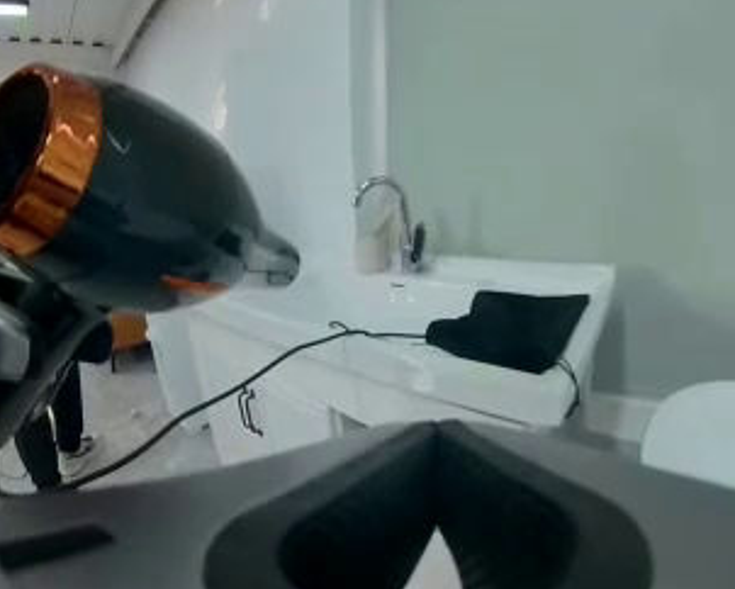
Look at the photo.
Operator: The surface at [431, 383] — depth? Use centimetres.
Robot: 44.7 centimetres
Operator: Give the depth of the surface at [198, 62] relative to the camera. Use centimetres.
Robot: 191.6 centimetres
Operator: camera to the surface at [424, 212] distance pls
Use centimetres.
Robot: 116.6 centimetres
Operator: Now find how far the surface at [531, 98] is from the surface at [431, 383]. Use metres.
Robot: 0.824 metres
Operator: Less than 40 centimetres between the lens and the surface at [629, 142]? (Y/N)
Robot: N
